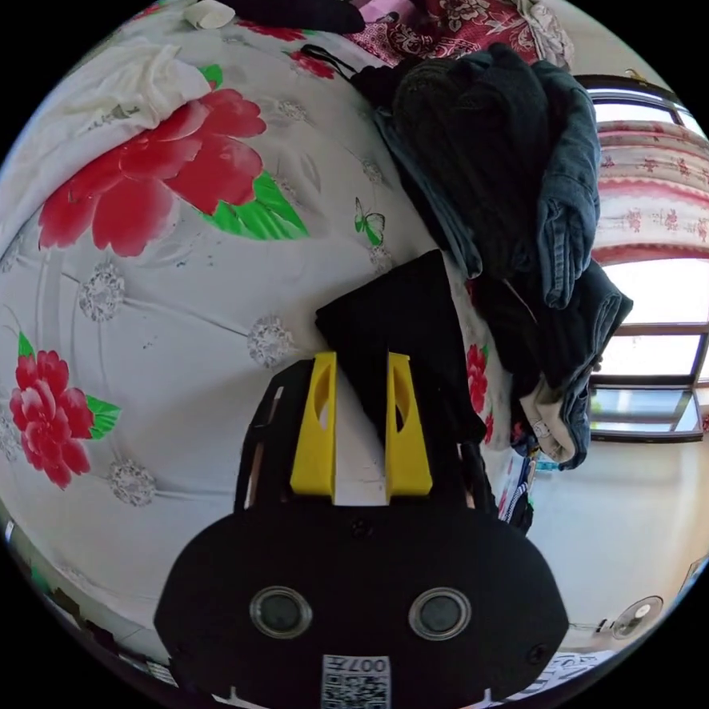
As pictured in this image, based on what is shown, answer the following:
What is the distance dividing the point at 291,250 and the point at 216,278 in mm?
70

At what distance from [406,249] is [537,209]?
7.02 inches

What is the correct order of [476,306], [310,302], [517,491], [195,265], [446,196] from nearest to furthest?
[195,265] < [310,302] < [446,196] < [476,306] < [517,491]

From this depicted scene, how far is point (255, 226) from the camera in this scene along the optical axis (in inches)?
6.25

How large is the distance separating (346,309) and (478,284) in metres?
0.39

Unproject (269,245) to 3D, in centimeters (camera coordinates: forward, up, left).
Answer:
(16.8, 9.0, 7.1)

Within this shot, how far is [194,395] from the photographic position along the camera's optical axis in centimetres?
13.5

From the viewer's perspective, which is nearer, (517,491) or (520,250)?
(520,250)

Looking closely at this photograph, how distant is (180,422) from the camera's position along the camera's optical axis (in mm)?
127

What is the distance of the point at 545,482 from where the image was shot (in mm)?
1618

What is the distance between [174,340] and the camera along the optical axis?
12.6 cm

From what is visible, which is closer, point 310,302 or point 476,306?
point 310,302

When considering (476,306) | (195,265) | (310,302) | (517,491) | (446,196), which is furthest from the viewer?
(517,491)

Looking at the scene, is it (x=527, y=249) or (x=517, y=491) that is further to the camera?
(x=517, y=491)

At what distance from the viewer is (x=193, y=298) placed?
133mm

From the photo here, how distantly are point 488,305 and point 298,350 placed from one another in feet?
1.40

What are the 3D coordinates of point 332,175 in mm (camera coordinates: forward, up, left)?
(206, 200, 27)

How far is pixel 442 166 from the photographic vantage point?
0.23m

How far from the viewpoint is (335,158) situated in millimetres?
207

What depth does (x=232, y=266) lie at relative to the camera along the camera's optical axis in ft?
0.49

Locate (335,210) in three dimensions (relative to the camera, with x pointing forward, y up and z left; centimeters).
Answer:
(21.1, 15.1, 2.1)

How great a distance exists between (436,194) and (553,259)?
212 millimetres

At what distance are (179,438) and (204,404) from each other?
3.2 cm
